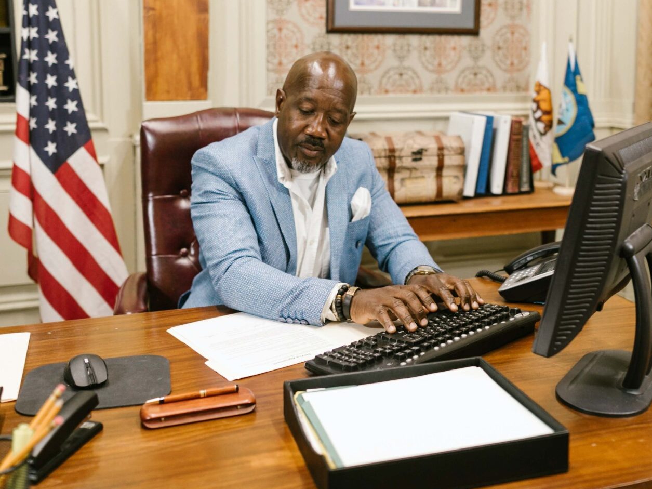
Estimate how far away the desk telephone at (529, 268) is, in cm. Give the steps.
Edges: (560, 242), (506, 301)
Physical size across the line of sight ≈ 17.9 cm
Size in pixels = √((560 − 506)² + (301 − 242)²) = 80 px
Focal length ≈ 730 px
Distance from the camera = focal length × physical size / size in pixels = 730 × 17.9 / 80 = 163.3 cm
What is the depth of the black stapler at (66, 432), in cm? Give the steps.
Edges: (28, 462), (98, 402)
Physical size across the line of sight ≈ 12.0 cm
Size in pixels = √((98 − 28)² + (462 − 402)²) = 92 px
Distance from the camera = focal length × physical size / size in pixels = 730 × 12.0 / 92 = 95.2 cm
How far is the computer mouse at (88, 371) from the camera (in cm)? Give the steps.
Edges: (63, 373), (108, 373)
Physical size across the line of sight ≈ 7.2 cm
Size in pixels = 108 − 63 = 45 px
Distance from the camera = focal length × physical size / size in pixels = 730 × 7.2 / 45 = 116.8 cm
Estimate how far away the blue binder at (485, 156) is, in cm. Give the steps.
Edges: (488, 115), (481, 195)
Physical size across the line of sight ≈ 34.7 cm
Size in pixels = √((488 − 481)² + (195 − 115)²) = 80 px
Distance from the camera = focal length × physical size / size in pixels = 730 × 34.7 / 80 = 316.6 cm
